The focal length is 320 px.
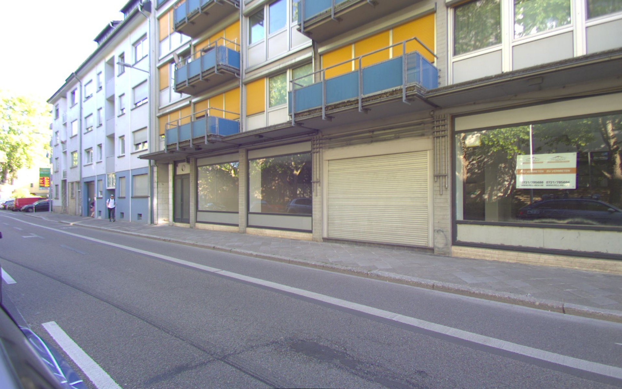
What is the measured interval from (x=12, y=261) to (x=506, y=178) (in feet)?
55.5

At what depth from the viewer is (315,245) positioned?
9.88 metres

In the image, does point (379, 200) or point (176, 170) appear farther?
point (176, 170)

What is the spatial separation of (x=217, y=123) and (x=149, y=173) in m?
8.36

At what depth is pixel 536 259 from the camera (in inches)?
264

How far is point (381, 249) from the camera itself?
899 centimetres

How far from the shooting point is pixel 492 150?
11814mm

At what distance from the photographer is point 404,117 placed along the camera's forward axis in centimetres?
858

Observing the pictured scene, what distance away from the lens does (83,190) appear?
28781 millimetres

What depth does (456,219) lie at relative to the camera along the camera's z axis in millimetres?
7785

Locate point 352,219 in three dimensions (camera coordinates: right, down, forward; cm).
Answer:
(139, 76, 971)

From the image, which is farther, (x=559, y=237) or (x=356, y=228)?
(x=356, y=228)

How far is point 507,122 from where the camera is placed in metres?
7.09

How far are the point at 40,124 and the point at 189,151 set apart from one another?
86710mm

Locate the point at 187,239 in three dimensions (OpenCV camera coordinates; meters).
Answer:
(-4.51, 1.71, 12.26)

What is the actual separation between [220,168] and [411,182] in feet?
34.2

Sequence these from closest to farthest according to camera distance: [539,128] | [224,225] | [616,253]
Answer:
[616,253] → [539,128] → [224,225]

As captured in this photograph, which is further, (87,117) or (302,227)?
(87,117)

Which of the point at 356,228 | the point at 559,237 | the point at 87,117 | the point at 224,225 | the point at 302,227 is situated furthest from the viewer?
the point at 87,117

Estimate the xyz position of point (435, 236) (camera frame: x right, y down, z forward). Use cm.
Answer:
(322, 104, 803)

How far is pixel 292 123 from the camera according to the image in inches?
366

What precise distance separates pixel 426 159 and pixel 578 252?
354 cm

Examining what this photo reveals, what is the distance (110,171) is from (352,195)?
70.0 feet
